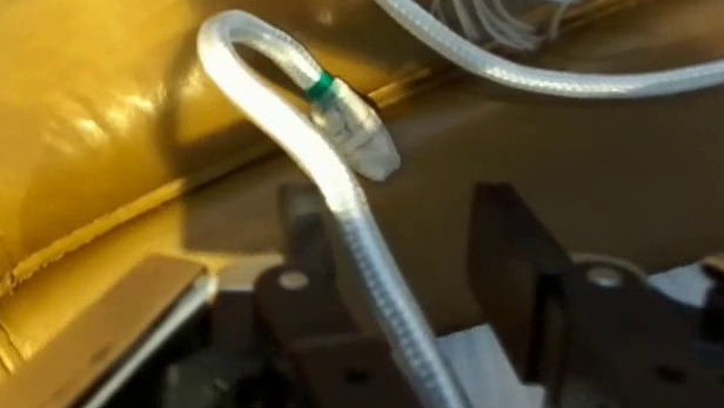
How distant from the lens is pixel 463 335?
24.4 cm

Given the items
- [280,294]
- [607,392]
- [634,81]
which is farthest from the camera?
[634,81]

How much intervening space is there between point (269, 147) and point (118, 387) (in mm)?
135

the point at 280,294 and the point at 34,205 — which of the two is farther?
the point at 34,205

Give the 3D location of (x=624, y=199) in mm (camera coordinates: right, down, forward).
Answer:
(67, -2, 235)

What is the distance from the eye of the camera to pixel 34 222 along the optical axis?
0.227 metres

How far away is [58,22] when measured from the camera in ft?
0.716

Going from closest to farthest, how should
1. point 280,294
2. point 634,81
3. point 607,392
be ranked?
point 607,392 < point 280,294 < point 634,81

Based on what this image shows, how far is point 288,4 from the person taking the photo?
0.719 feet

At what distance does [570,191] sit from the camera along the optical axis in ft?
0.770

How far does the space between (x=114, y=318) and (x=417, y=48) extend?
0.423 ft

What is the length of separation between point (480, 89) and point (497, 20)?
0.019m

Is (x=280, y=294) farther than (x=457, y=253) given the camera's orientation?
No

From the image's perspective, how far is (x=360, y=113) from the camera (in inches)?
8.72

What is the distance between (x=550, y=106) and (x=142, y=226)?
0.114 m

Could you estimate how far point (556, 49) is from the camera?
0.223 m

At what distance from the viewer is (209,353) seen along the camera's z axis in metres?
0.122

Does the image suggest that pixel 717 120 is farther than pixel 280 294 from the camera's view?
Yes

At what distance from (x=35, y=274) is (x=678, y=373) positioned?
0.182m

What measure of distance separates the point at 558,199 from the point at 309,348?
0.475 feet

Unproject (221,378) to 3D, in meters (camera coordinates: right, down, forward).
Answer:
(-0.020, 0.024, 0.121)

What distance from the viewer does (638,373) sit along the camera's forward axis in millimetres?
101

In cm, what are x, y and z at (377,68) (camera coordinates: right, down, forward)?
(0.4, -3.5, 22.5)
